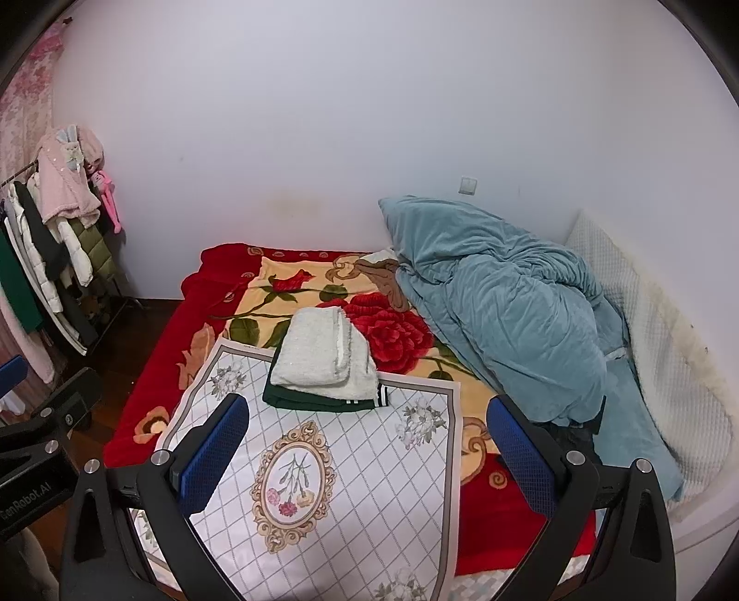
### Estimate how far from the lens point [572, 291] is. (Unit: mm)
892 millimetres

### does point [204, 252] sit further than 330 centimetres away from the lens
No

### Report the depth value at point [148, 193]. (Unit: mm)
1142 millimetres

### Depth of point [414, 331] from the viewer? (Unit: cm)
107.3 centimetres

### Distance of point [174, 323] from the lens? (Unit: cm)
95.2 centimetres

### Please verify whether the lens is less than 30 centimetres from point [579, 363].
No

